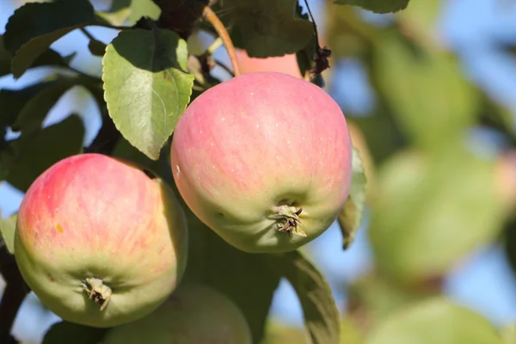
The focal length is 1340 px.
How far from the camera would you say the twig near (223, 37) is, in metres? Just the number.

0.538

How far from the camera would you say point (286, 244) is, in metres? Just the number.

0.495

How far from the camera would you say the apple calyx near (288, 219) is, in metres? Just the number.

0.482

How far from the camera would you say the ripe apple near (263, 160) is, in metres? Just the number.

0.478

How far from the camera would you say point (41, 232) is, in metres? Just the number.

0.493

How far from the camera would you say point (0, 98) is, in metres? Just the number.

0.597

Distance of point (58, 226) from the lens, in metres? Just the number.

0.492

